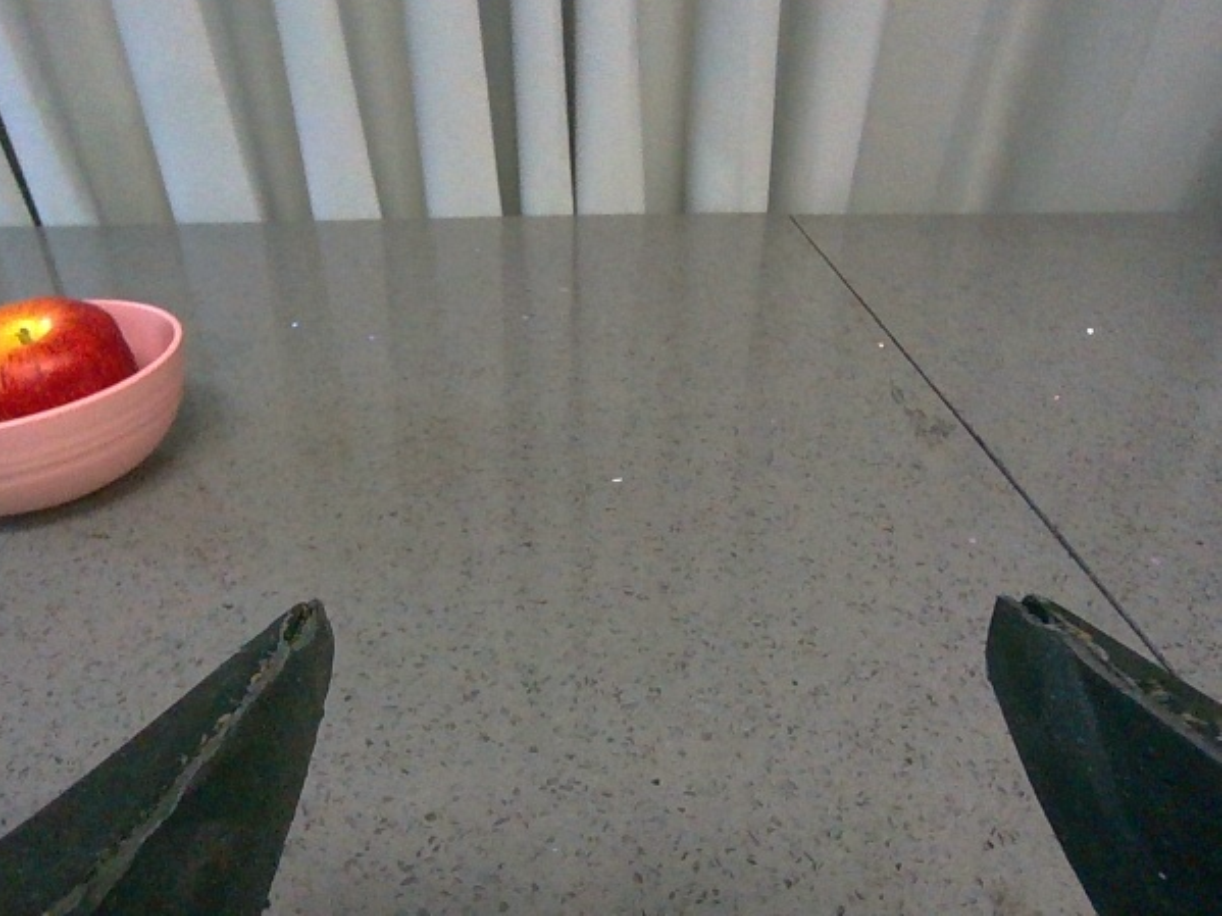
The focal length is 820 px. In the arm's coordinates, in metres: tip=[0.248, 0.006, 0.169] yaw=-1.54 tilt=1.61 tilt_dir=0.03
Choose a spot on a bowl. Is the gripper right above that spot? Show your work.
Bowl: pixel (49, 449)
Where the gripper would land: below the image
Offset right in the image ≈ -0.194 m
Offset up in the image ≈ 0.169 m
Image right, in the arm's axes = (cos(yaw), sin(yaw)) = (cos(-1.54), sin(-1.54)) = (0.031, -1.000)
Image up, in the arm's axes = (-sin(yaw), cos(yaw)) = (1.000, 0.031)
Move = offset right × image right + offset up × image up = -0.194 × (0.031, -1.000) + 0.169 × (1.000, 0.031) = (0.163, 0.199) m
New position = tip + move = (0.248, 0.006) + (0.163, 0.199) = (0.411, 0.205) m
Distance to move = √(0.163² + 0.199²) = 0.257 m
Lined up (within 0.02 m)? 0.257 ≥ 0.02, so no
